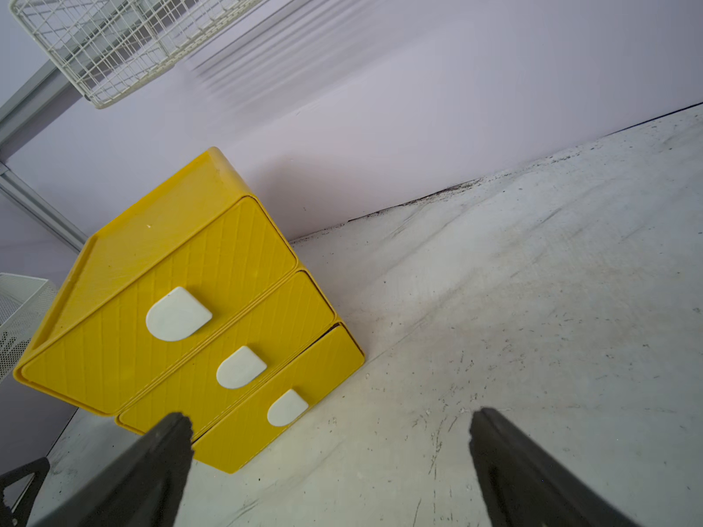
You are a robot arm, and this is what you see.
The white handle seen at (x=179, y=314) is how far from the camera in centimeters?
19.5 cm.

Camera distance of pixel (x=606, y=313) in centimeters?
27.9 cm.

How much larger is the depth of pixel (x=289, y=437) than that of pixel (x=673, y=497) in centimeters?
11.5 cm.

Estimate the extra distance from the camera to pixel (x=169, y=98) compared with pixel (x=637, y=271). Measure in centimeters.
12.1 cm.

How far back from the lens is pixel (x=17, y=61) in centimeters?
38.1 cm.

How far is pixel (x=158, y=29) from where the picture was taken in centimeters?
34.5 cm.

Pixel (x=673, y=497) and the white handle seen at (x=179, y=314): distance in centimeters?
32.9 cm.

